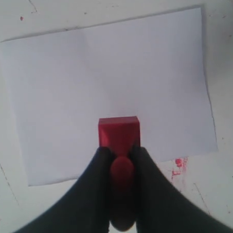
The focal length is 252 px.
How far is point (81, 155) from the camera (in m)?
0.19
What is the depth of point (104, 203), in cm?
8.7
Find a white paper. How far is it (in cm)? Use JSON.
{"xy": [107, 73], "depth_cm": 18.3}
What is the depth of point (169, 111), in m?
0.19
